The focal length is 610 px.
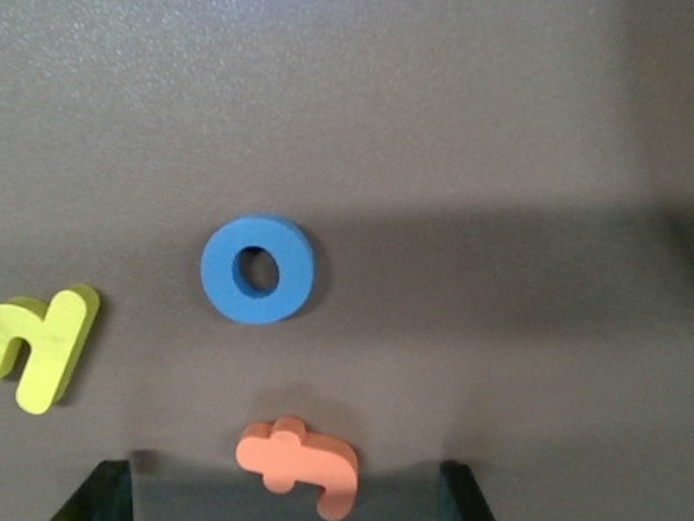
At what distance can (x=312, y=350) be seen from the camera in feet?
0.473

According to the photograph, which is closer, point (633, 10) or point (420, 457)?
point (633, 10)

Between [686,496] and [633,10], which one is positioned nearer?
[633,10]

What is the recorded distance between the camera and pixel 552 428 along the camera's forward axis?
0.474ft

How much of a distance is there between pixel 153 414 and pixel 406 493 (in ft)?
0.218

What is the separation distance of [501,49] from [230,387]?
9.9 centimetres

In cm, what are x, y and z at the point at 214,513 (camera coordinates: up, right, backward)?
(-6.6, -3.4, -15.4)

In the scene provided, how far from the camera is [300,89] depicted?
0.435 feet

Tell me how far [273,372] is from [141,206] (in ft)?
0.165

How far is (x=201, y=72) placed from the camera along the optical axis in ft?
0.436

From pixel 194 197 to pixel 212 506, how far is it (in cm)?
8.0

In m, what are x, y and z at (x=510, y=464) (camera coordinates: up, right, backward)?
(-0.050, 0.040, -0.147)

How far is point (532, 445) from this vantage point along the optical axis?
146 millimetres

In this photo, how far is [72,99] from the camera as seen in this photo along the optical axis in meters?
0.135

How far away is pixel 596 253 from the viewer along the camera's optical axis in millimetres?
135

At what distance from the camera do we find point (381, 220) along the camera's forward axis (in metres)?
0.137

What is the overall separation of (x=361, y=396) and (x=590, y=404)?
54 millimetres

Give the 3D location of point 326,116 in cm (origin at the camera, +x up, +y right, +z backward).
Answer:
(3.2, -0.5, -13.3)

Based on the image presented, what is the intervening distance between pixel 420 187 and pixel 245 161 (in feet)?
0.130

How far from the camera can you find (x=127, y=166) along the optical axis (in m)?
0.138
